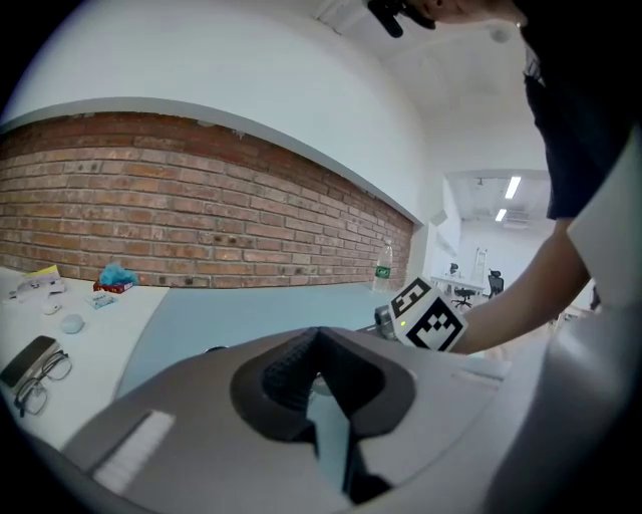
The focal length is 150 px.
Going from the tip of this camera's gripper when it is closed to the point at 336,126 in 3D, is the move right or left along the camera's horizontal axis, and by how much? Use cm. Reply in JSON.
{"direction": "right", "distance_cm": 6.1}

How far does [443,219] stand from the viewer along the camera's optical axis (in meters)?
1.492

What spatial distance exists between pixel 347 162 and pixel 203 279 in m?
0.823

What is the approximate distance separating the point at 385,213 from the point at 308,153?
825 mm

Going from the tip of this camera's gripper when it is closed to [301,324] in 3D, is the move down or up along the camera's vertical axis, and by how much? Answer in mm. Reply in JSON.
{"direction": "down", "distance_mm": 142}

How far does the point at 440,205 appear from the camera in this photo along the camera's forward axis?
52.06 inches

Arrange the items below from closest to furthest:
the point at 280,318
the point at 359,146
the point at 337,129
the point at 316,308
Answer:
the point at 280,318 → the point at 316,308 → the point at 337,129 → the point at 359,146

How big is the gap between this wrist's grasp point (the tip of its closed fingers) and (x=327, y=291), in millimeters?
669

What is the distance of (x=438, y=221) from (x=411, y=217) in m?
0.551

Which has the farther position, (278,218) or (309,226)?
(309,226)

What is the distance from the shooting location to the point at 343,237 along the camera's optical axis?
0.905 m

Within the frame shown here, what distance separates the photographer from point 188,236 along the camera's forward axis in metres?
0.432

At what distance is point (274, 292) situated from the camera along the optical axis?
0.625 meters

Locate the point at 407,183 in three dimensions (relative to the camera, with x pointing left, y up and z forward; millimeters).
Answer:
(-725, 642, 1115)

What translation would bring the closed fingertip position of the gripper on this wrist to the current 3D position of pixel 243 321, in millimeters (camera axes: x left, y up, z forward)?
(227, -121, 265)

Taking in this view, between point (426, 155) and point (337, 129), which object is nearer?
point (337, 129)

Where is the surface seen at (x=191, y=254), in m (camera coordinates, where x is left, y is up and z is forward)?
(0.472, 0.015, 0.447)

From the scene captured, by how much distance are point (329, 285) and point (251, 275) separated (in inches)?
17.61

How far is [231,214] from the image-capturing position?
1.698 ft

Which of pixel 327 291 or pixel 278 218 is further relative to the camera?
pixel 327 291

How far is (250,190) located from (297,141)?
0.891 ft

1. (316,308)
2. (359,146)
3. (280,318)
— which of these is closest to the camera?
(280,318)

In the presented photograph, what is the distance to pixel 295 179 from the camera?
2.157 feet

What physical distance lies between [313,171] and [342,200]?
0.800 feet

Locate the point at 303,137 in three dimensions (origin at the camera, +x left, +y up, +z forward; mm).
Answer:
(76, 491, 514)

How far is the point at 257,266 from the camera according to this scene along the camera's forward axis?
613 mm

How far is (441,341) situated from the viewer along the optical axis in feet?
0.369
